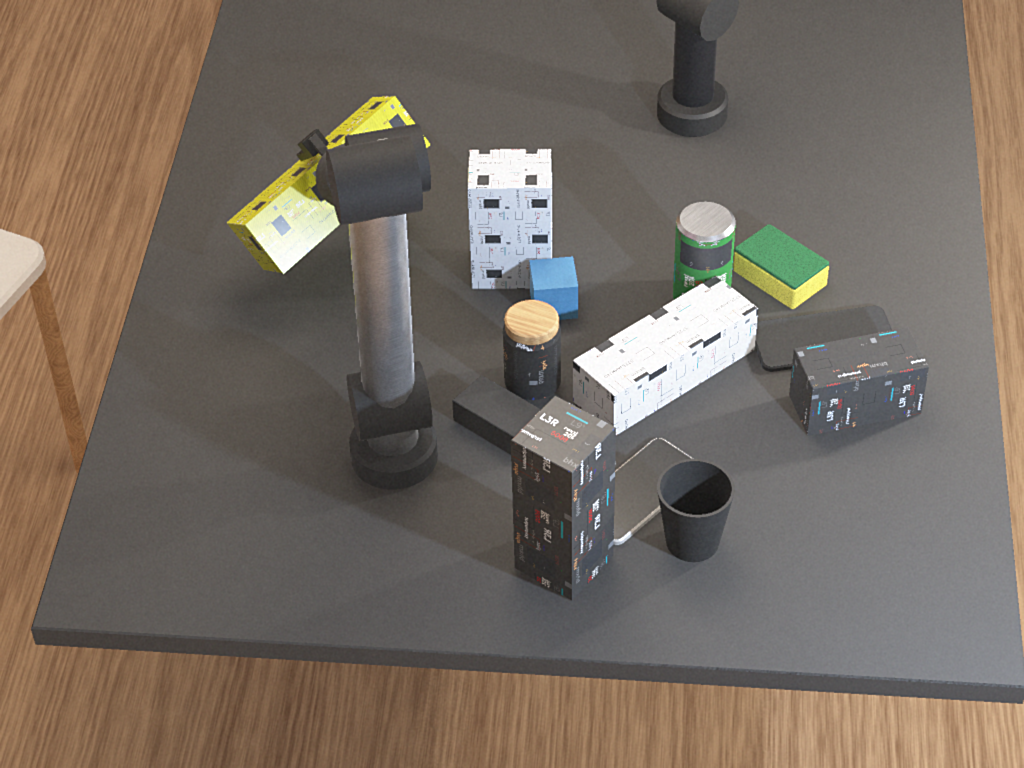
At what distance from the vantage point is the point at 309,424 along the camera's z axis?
235.5 centimetres

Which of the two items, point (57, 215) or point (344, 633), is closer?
point (344, 633)

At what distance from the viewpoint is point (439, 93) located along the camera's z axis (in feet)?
9.025

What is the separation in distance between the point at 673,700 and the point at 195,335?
98.5 centimetres

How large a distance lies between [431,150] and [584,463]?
29.19 inches

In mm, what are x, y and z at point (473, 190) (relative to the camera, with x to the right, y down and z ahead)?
(-43, -215, 2389)

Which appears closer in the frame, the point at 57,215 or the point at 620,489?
the point at 620,489

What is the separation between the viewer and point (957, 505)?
88.76 inches

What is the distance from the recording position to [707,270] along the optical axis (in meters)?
2.403

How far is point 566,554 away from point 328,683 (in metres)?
1.046

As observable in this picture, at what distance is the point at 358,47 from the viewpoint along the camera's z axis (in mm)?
2821

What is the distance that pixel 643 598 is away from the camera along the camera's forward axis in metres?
2.178

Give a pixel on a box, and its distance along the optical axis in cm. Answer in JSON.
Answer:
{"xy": [492, 412], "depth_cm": 231.6}

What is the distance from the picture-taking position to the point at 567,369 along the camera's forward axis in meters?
2.405

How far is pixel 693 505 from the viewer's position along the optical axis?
2229 mm

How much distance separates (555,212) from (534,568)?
565 mm

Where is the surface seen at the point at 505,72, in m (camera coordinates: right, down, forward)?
(-0.008, -0.403, 2.778)

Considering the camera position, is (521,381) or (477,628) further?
(521,381)
